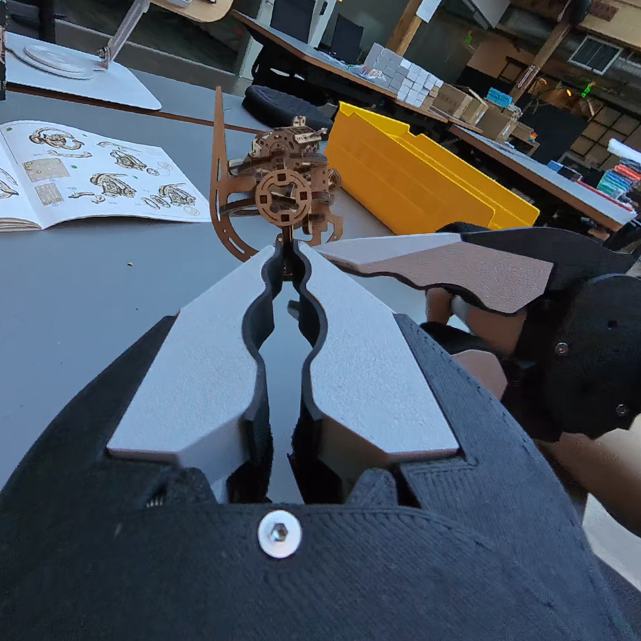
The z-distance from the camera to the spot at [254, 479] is 189 mm.
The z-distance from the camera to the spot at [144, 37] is 3605 mm.
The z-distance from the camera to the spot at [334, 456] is 76 mm.
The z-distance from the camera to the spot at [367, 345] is 89 mm.
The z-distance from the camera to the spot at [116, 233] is 255 mm.
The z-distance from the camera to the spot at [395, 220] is 511 mm.
